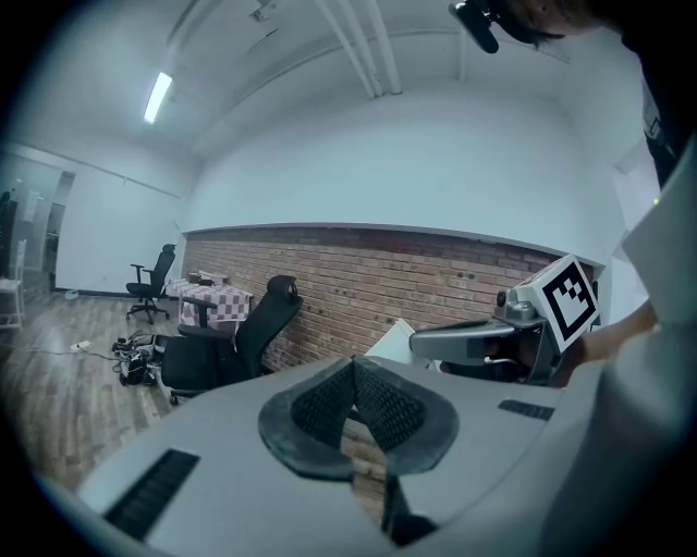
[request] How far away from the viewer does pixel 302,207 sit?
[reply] around 119.8cm
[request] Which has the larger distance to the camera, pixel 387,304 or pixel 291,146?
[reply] pixel 291,146
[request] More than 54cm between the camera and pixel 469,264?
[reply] yes
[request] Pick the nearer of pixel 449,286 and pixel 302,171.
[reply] pixel 449,286
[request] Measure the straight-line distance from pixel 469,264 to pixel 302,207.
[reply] around 123.9cm
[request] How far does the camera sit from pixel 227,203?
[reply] around 169.1cm
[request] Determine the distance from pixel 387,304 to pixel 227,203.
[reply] around 219.1cm
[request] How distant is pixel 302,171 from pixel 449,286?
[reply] around 143.9cm
